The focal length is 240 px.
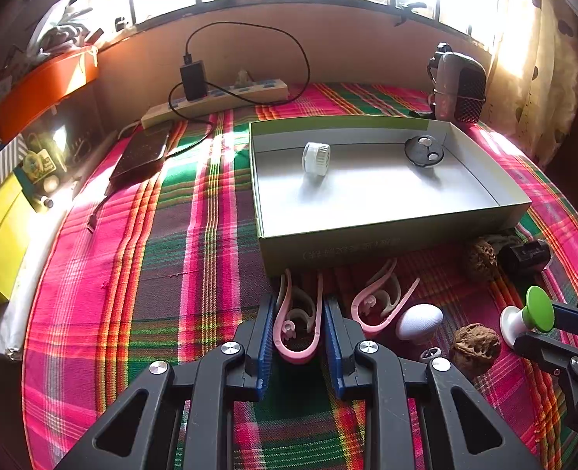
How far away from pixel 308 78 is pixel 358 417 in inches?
21.83

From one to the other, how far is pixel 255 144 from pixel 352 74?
390 millimetres

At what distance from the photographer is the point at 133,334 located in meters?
0.116

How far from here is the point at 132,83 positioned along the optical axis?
343mm

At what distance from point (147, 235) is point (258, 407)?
0.150 metres

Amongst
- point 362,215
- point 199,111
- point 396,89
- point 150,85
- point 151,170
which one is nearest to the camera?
point 362,215

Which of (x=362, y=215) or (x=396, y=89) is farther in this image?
(x=396, y=89)

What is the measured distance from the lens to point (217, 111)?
34.4 cm

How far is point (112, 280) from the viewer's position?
0.142m

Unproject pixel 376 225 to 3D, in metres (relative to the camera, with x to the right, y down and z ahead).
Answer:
(0.045, -0.005, 0.117)

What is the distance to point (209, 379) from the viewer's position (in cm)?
6.1

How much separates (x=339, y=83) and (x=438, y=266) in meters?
0.471

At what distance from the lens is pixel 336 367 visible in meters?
0.070

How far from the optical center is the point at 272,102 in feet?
1.153

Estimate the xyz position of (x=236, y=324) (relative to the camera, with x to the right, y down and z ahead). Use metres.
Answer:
(-0.029, 0.048, 0.121)

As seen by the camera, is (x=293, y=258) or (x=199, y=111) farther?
(x=199, y=111)

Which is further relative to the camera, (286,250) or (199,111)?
(199,111)

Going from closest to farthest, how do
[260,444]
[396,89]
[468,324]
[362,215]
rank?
[260,444]
[468,324]
[362,215]
[396,89]

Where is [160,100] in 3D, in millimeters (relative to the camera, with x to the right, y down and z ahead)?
(-270, -280, 391)

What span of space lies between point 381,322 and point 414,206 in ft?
0.356

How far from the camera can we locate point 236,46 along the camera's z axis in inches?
14.06

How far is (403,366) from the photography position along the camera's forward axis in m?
0.067

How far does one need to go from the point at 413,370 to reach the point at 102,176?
36.5 centimetres
